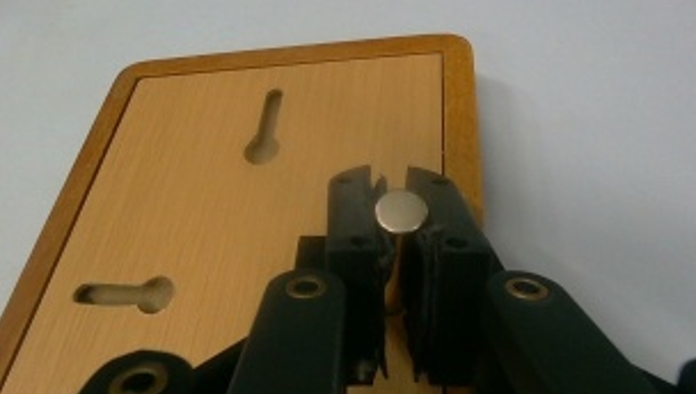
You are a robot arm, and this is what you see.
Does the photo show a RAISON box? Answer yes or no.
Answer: no
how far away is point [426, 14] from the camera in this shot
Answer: 19.1 centimeters
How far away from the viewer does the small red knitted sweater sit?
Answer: I can't spot any small red knitted sweater.
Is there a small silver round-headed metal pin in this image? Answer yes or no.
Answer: yes
